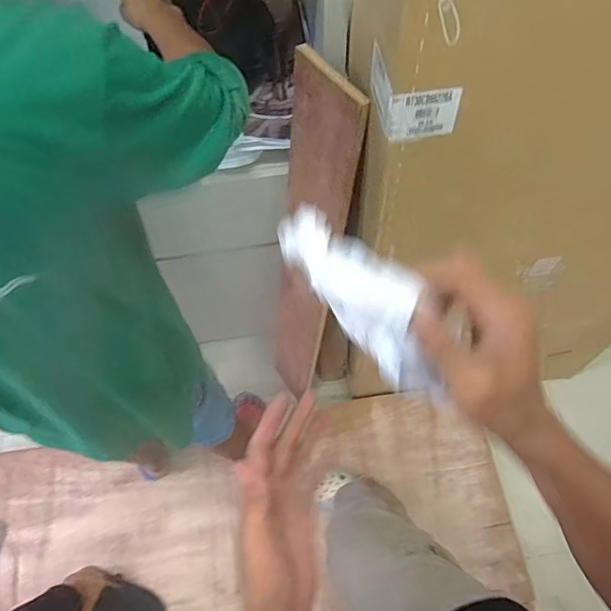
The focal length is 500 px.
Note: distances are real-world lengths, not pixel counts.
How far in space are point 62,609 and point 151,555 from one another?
0.243m

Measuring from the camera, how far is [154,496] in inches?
58.45

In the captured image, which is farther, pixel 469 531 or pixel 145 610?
pixel 469 531

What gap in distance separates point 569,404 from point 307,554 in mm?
1956

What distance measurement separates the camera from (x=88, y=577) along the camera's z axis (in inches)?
53.11

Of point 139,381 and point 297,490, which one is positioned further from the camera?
point 139,381

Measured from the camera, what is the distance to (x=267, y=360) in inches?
70.73

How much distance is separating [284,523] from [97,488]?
1242mm

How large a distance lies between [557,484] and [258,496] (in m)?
0.232

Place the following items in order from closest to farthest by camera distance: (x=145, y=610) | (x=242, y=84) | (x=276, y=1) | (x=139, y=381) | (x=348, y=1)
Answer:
(x=242, y=84), (x=139, y=381), (x=348, y=1), (x=276, y=1), (x=145, y=610)

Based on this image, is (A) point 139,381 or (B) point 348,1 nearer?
(A) point 139,381

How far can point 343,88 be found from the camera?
735 millimetres

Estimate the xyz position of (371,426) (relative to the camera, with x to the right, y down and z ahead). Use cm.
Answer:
(20.3, 37.2, 155.2)

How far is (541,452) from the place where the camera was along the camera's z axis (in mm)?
359

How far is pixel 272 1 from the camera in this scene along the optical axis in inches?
44.76

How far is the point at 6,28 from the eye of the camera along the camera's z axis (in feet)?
1.143

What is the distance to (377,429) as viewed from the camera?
1547 millimetres

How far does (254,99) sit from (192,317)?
851 millimetres

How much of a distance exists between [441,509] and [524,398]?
1301 millimetres

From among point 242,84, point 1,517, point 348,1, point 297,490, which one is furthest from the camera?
point 1,517

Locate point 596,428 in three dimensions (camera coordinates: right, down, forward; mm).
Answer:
(1183, 501, 2050)

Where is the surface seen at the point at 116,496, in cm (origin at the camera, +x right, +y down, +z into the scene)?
(-55.3, 56.0, 148.0)

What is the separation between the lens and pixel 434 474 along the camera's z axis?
1.514 meters
